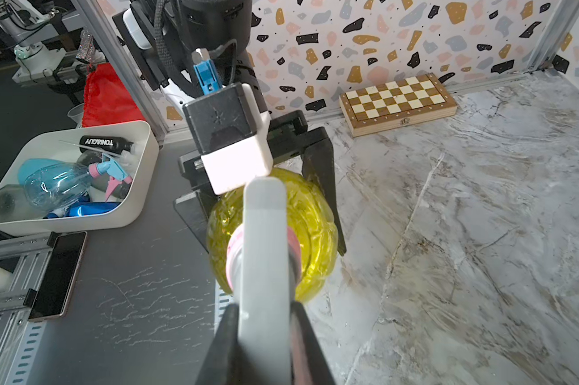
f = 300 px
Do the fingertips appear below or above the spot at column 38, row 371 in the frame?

above

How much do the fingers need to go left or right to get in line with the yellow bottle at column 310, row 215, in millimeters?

right: 30

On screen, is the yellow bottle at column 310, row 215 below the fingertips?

no

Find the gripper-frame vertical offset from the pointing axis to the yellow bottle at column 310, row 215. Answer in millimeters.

down: 42

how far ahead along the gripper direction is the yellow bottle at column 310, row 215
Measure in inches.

4.0

